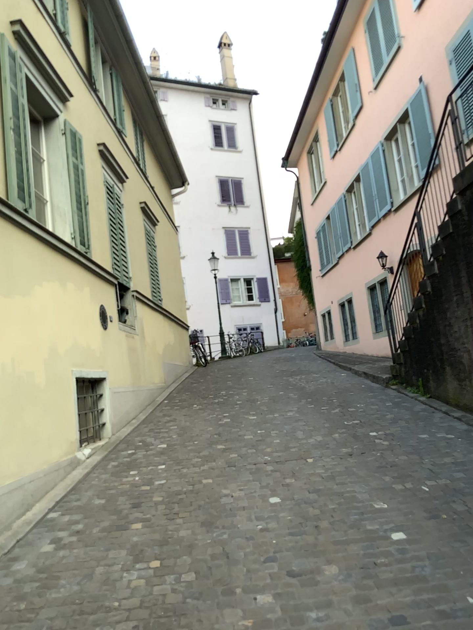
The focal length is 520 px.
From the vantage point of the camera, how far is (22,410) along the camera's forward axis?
4320mm

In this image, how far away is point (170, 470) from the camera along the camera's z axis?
494cm

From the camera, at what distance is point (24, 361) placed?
176 inches

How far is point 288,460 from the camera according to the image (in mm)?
4930

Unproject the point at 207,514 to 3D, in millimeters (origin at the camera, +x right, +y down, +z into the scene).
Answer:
(-224, 1477, 3814)

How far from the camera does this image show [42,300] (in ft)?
16.3

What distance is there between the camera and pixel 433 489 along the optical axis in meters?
3.96

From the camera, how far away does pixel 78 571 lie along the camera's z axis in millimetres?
3104

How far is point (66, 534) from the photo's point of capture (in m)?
3.64

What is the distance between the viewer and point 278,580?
9.28 feet

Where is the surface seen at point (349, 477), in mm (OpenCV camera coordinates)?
(939, 1374, 4344)

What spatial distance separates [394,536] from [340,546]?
36 centimetres

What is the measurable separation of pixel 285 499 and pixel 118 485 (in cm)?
156

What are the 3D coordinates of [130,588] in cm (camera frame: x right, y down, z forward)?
(-59, 152, 286)
